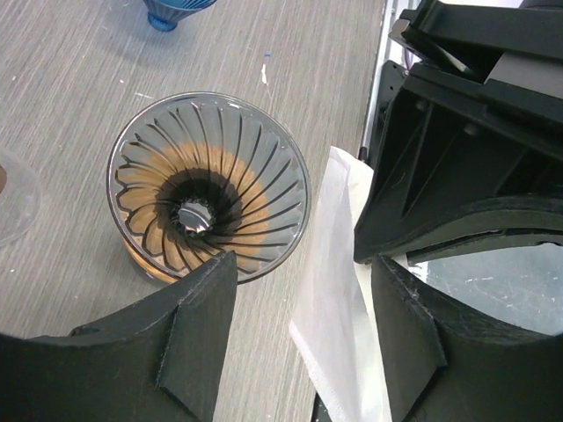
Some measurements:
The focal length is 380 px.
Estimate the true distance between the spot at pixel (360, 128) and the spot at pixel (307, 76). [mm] 99
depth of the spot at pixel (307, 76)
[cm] 50.5
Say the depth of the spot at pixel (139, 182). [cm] 21.2
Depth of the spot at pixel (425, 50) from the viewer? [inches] 5.0
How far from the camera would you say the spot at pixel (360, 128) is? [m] 0.518
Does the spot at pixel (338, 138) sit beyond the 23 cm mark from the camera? Yes
